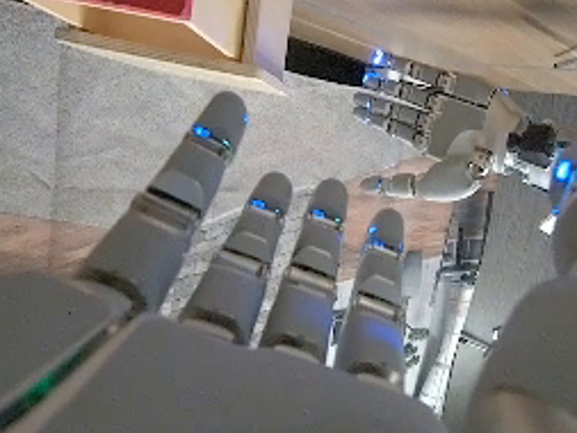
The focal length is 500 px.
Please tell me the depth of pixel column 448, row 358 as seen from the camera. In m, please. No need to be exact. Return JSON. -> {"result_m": 1.27}
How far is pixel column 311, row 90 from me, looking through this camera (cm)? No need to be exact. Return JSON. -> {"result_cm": 90}
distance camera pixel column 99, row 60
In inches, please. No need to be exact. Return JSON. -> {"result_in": 28}
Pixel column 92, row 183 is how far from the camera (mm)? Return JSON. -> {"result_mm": 740}
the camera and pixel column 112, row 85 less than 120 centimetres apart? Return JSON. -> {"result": true}
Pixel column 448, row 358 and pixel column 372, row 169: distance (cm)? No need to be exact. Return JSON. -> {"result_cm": 56}
